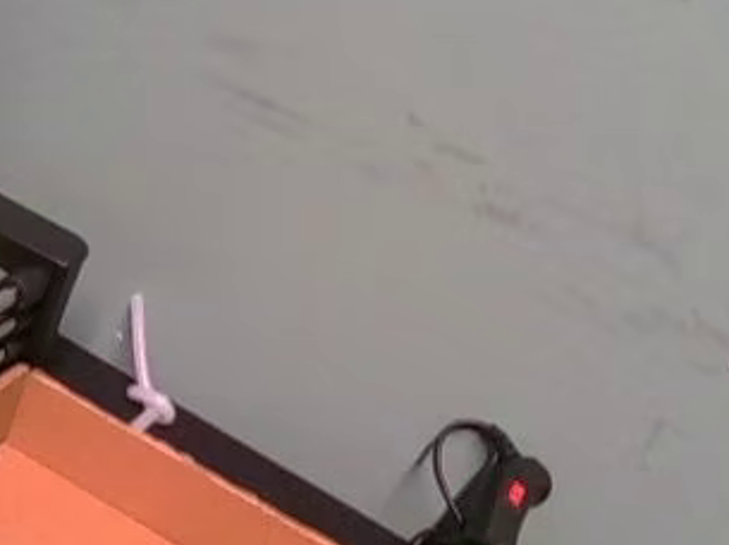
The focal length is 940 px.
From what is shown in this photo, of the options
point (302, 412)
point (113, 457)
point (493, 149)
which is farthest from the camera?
point (302, 412)

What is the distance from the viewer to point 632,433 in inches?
17.89

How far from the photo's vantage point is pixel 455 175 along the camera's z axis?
17.27 inches

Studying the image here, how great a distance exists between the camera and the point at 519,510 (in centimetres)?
44.1

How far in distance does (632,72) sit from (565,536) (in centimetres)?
22.1

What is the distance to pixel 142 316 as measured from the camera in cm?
48.4

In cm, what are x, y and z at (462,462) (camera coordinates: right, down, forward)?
(4.8, 9.6, 47.5)

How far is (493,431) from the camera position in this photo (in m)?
0.47

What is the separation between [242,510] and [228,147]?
0.575 feet

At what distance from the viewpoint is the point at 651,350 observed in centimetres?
44.2

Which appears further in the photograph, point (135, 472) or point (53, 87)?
point (53, 87)

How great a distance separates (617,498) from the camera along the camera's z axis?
0.46m

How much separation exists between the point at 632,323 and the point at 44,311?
0.26 metres

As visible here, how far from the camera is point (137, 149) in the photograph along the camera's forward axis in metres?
0.47

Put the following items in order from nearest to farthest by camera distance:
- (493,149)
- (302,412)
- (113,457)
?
(113,457) → (493,149) → (302,412)

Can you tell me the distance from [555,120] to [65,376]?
0.26m

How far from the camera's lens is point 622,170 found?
42.5 cm

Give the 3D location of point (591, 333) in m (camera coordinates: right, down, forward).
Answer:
(0.102, 0.029, 0.445)

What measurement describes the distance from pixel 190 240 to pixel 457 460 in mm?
174

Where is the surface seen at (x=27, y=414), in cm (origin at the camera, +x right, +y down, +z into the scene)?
(-14.5, 6.1, 38.7)

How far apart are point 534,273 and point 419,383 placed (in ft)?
0.25

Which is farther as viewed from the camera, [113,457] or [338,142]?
[338,142]

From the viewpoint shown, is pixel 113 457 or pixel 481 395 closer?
pixel 113 457
